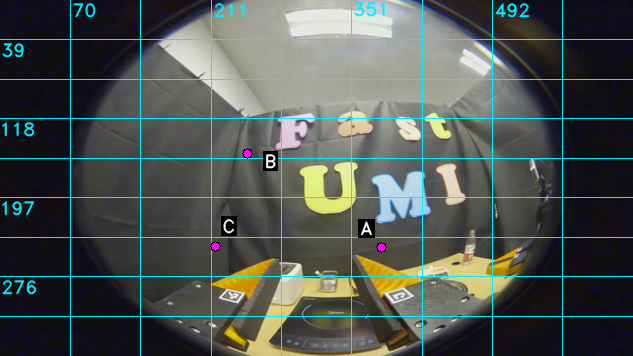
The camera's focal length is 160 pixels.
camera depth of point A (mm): 828
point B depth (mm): 1155
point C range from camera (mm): 776
